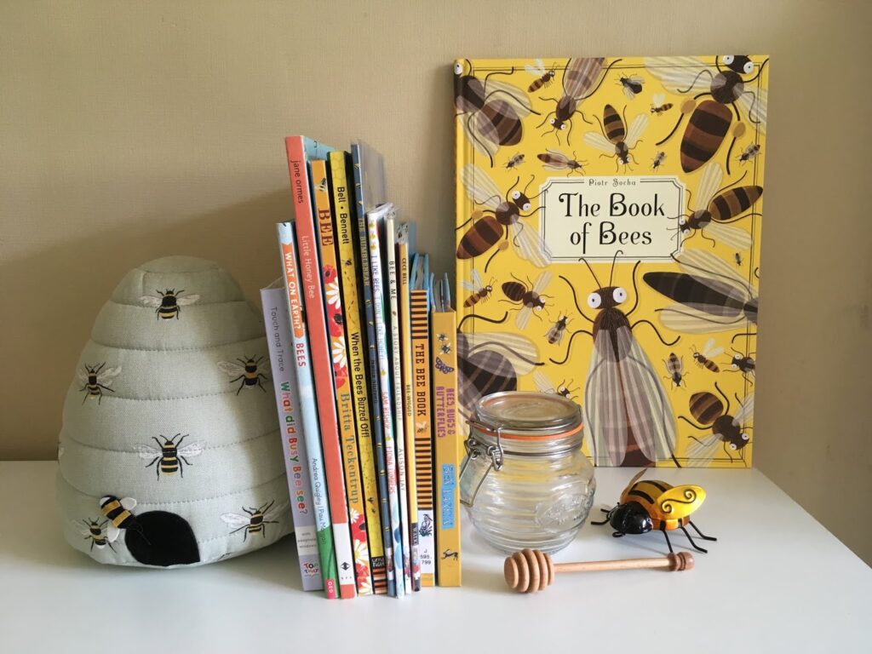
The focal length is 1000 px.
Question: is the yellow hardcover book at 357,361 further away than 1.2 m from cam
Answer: no

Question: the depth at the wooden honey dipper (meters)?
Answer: 0.680 m

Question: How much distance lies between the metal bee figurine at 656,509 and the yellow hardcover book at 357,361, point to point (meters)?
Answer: 0.248 m

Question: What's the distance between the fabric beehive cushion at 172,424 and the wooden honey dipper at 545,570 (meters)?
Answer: 0.277 m

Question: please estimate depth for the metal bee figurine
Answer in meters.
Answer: 0.738 m

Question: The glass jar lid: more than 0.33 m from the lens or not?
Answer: yes

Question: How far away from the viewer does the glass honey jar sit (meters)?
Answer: 0.731 m

